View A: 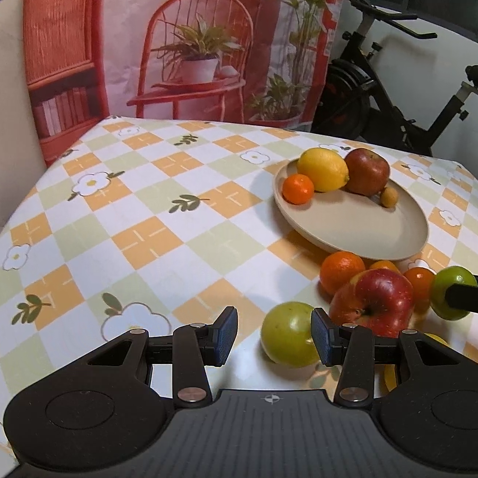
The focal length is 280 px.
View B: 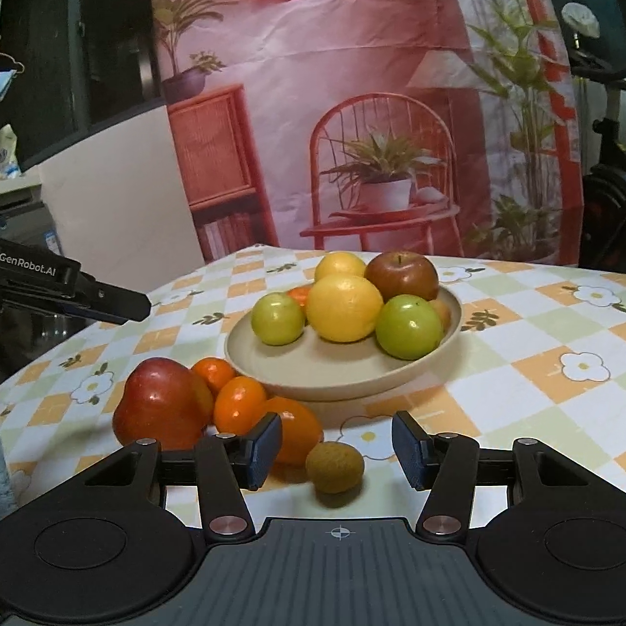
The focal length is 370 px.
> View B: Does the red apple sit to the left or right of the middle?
Left
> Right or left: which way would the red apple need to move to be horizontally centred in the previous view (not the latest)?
Left
